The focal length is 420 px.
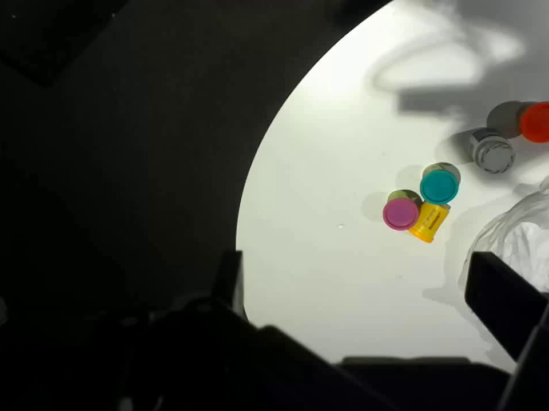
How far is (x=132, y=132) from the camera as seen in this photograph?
165.2 centimetres

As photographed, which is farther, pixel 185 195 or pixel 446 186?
pixel 185 195

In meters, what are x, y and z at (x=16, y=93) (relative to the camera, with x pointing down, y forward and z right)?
(-0.457, 1.719, -1.047)

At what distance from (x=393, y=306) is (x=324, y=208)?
220 mm

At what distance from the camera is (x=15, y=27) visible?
1.575m

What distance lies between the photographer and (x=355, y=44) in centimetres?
59.3

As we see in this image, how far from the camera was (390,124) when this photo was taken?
622 millimetres

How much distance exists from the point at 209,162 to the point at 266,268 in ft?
3.018

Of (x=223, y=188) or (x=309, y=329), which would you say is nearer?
(x=309, y=329)

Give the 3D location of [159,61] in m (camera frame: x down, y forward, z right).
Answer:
(-0.516, 1.513, -0.412)

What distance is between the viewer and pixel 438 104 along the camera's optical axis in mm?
595

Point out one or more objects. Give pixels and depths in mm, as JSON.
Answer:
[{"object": "tipped yellow tub", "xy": [429, 223], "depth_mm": 619}]

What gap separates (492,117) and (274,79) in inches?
37.59

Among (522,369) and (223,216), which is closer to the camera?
(522,369)

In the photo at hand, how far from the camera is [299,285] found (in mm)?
774

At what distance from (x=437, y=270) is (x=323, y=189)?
0.233m

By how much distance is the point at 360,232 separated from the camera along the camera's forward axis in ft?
2.300

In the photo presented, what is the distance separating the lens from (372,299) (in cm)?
74.7
